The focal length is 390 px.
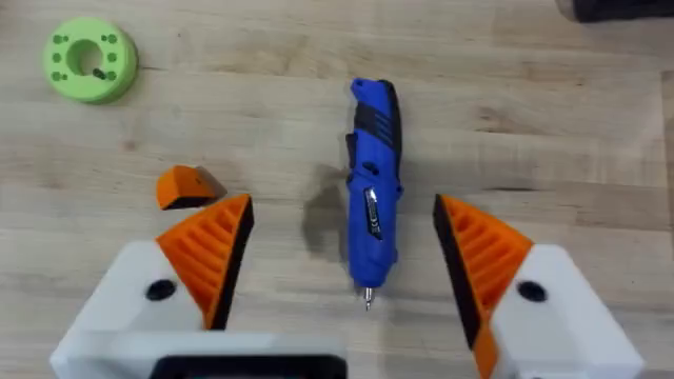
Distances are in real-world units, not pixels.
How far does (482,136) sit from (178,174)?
308 mm

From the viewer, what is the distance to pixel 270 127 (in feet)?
1.348

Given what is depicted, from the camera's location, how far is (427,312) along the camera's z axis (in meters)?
0.406

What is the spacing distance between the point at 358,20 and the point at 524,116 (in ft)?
0.671

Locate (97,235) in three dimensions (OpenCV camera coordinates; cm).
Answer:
(-26.1, 5.5, 41.1)

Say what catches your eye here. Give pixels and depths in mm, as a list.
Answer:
- screwdriver (372, 190): 366 mm

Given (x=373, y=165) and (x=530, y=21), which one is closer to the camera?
(x=373, y=165)

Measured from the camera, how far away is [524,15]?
41.0 cm

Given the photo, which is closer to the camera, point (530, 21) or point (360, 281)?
point (360, 281)

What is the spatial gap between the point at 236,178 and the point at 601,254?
1.294 feet

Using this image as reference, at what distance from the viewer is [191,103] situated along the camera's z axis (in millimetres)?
412

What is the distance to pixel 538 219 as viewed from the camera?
1.334 ft

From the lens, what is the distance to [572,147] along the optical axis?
0.407 metres

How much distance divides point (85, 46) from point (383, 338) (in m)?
0.441

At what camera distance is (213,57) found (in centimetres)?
41.3

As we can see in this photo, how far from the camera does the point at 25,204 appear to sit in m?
0.412

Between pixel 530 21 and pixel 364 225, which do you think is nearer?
pixel 364 225

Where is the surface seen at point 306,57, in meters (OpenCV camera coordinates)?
(-0.037, -0.136, 0.412)
